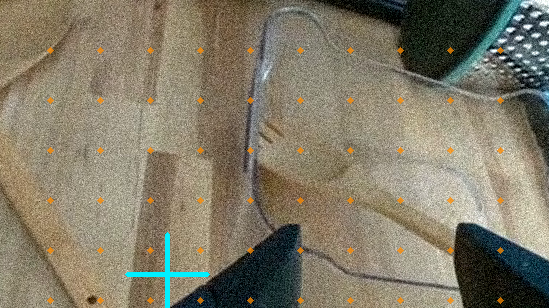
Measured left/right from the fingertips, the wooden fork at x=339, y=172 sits 1.1cm to the left.
